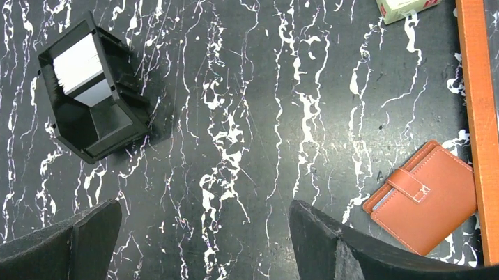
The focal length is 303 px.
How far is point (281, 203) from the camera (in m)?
0.388
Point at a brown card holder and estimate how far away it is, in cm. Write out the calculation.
Pixel: (428, 199)
Opposite edges: (390, 233), (465, 163)
Apparent span = √((465 − 390)² + (233 − 163)²) = 103 px
Physical span ≈ 10.4 cm
Depth = focal length × physical span / apparent span = 303 × 10.4 / 103 = 30.6 cm
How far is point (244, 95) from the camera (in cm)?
41.1
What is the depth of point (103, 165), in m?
0.494
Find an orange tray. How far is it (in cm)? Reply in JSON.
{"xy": [479, 125], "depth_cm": 29.6}
